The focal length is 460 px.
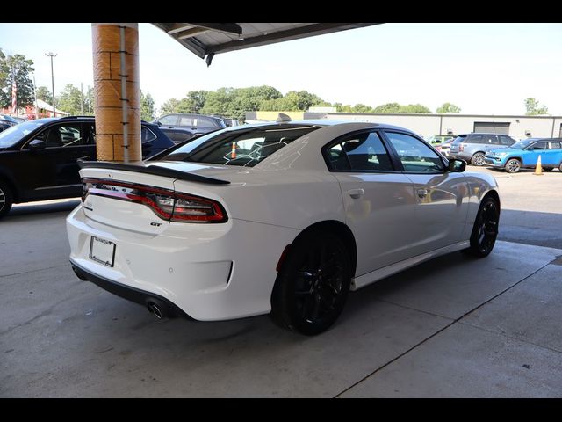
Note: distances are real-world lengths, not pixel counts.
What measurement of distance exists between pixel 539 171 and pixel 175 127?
14.0 m

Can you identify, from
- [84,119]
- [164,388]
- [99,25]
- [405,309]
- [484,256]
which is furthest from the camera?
[84,119]

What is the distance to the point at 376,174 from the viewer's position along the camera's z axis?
368 cm

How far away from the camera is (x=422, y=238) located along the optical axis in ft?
13.7

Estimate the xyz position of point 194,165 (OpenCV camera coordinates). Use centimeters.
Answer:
(-63, -33, 334)

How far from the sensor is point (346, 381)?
265 centimetres

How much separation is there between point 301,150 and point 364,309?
1433 millimetres

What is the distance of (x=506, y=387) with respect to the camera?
2600 mm

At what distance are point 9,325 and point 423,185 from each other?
352 cm

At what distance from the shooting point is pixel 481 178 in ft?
16.9

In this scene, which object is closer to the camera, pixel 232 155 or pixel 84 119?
pixel 232 155

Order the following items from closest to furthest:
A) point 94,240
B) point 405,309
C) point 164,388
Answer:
point 164,388
point 94,240
point 405,309

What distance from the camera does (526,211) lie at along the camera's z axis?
8805 mm

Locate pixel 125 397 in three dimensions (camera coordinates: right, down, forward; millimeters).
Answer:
(-843, 1009, 2488)

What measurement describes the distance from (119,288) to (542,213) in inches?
325

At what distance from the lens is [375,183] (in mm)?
3584

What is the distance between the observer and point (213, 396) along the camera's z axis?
2.51 meters

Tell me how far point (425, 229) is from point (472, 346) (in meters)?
1.32

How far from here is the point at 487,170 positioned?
63.4 feet

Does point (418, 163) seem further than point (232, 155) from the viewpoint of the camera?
Yes

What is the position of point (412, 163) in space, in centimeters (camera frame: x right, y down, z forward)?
(121, -44, 423)

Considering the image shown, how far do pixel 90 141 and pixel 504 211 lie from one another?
25.3 feet

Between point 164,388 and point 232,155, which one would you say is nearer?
point 164,388
